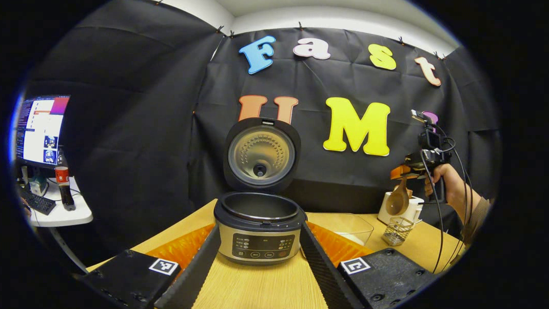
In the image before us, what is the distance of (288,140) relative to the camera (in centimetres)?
41.5

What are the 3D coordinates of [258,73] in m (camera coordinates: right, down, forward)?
(-0.084, -0.522, 0.818)

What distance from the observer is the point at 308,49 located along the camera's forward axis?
73.6 centimetres

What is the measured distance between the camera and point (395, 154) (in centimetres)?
60.6

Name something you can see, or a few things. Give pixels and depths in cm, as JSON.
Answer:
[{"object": "rice cooker", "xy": [260, 227], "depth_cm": 25.6}]

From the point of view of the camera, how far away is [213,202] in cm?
68.0

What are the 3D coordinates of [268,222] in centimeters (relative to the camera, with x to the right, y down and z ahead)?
(-1.0, 13.8, 26.9)

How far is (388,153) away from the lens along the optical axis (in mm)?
618

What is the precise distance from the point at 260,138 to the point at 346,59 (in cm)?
73.2

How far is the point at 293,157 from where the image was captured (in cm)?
43.2

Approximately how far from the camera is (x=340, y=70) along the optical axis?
685mm

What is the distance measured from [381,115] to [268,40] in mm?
836

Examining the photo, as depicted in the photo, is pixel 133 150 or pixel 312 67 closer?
pixel 133 150

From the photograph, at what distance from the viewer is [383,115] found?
616 mm

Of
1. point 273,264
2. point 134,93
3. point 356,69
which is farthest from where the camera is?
point 356,69

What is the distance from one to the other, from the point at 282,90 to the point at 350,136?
0.422 meters

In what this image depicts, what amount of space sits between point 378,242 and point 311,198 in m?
0.397

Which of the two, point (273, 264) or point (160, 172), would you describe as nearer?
point (273, 264)
